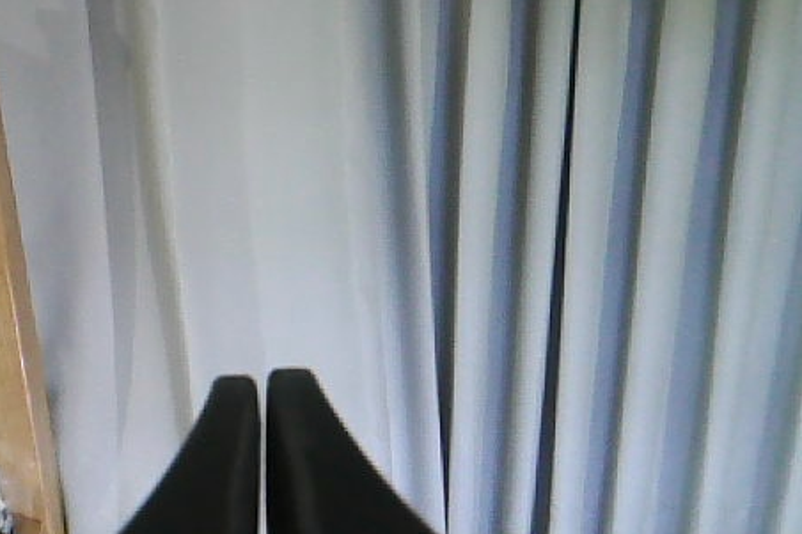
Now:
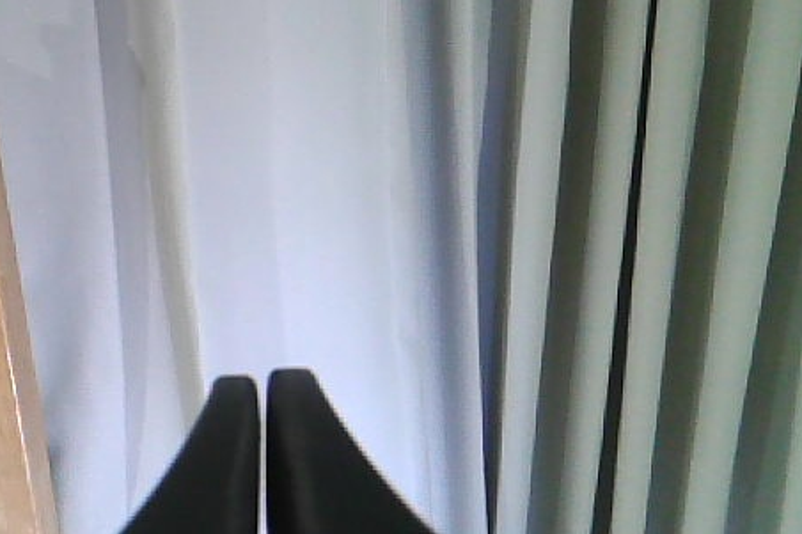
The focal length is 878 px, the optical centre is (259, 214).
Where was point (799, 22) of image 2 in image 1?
[709, 7]
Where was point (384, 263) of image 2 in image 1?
[344, 222]
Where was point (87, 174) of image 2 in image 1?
[79, 145]
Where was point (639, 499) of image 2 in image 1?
[577, 438]
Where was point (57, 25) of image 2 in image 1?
[52, 11]
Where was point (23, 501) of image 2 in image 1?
[26, 433]
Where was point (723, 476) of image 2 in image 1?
[652, 417]
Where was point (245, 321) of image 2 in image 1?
[222, 275]
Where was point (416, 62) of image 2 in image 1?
[372, 44]
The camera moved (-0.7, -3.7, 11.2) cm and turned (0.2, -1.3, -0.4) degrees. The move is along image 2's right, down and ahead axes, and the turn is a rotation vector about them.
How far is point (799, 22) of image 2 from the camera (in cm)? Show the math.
Match in image 1: (709, 7)
Lens distortion: small
With the camera's turn undone = (709, 7) rotated by (-0.2, 1.3, 0.4) degrees = (736, 11)
Disparity in x = 736 - 799 = -63 px
Pixels from centre = 736 - 259 = 477 px
Depth = (focal length * move right - pixels from centre * move ahead) / disparity = (878 * (-0.7) - 477 * 11.2) / (-63) = (-614.6 - 5342.4) / (-63) = -5957 / (-63) = 94.6 cm
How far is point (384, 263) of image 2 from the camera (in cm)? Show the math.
Match in image 1: (344, 222)
Lens distortion: small
With the camera's turn undone = (344, 222) rotated by (-0.2, 1.3, 0.4) degrees = (364, 226)
Disparity in y = 226 - 263 = -37 px
Pixels from centre = 226 - 214 = 12 px
Depth = (focal length * move down - pixels from centre * move ahead) / disparity = (878 * (-3.7) - 12 * 11.2) / (-37) = (-3248.6 - 134.4) / (-37) = -3383 / (-37) = 91.4 cm
